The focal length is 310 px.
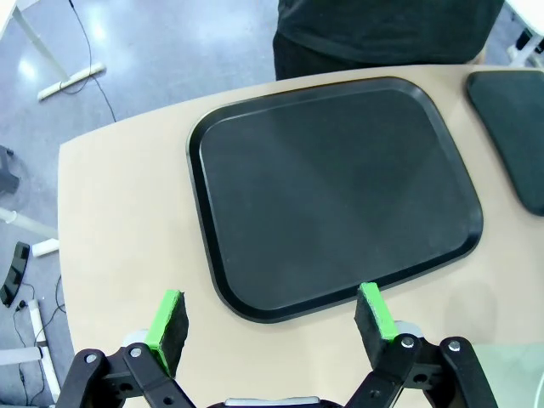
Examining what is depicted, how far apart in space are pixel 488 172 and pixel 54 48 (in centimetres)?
244.9

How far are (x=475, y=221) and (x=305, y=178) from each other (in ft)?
0.759

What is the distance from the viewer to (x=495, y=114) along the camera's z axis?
1.300 feet

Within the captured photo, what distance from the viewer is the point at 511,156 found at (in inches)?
14.73

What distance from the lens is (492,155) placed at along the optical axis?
37.7 cm

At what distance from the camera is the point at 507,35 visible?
5.531 feet

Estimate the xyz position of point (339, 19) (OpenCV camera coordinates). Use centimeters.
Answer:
(10.4, -28.8, 39.9)

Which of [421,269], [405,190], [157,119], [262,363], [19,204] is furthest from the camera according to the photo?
[19,204]

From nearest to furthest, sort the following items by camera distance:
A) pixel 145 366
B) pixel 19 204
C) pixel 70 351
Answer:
pixel 145 366 < pixel 70 351 < pixel 19 204

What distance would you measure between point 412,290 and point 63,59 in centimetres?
222.6

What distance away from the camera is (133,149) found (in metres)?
0.367

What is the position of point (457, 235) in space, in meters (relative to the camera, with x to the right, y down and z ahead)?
(0.234, 0.033, 0.338)

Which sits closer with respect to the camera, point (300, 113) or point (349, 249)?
point (349, 249)

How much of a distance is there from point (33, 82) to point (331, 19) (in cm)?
209.0

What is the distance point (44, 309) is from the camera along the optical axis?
1116 millimetres

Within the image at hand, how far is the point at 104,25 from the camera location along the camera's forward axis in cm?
159.9

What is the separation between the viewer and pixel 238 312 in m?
0.300

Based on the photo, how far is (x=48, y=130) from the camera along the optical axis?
54.37 inches

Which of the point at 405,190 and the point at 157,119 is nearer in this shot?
the point at 405,190

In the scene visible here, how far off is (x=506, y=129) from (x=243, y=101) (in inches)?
16.57

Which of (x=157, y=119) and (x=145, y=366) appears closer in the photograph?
(x=145, y=366)

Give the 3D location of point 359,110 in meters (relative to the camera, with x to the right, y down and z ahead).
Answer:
(0.117, -0.132, 0.384)

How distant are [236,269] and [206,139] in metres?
0.162
